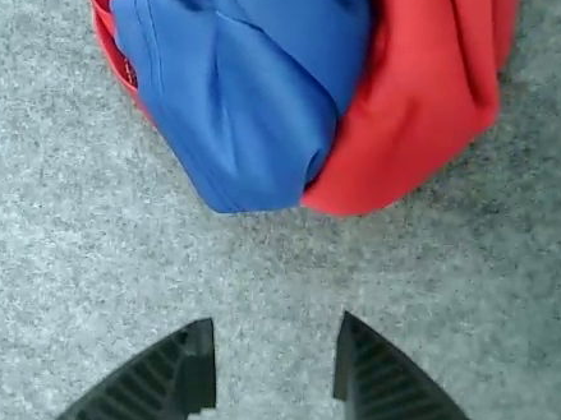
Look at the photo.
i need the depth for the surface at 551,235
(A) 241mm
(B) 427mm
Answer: A
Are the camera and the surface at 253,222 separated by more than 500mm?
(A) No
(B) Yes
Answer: A
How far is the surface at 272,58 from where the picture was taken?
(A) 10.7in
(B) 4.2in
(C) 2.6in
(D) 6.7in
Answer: D
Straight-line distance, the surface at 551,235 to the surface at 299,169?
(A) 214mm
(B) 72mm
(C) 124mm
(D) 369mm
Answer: C
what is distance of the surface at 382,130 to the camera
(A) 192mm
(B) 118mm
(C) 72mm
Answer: A
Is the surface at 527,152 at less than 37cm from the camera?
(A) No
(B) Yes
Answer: B
